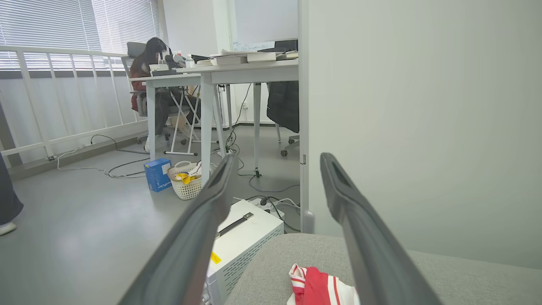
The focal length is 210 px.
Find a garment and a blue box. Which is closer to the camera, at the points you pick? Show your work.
Garment: pixel (319, 289), depth ≈ 26.3 cm
Blue box: pixel (157, 167), depth ≈ 125.0 cm
Comparison: 26.3 < 125.0
Closer to the camera: garment
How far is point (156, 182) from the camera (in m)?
1.26
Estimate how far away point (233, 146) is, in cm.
206.5
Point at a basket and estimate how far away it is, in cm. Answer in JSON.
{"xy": [187, 191], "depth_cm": 114.2}
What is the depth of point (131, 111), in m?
2.25
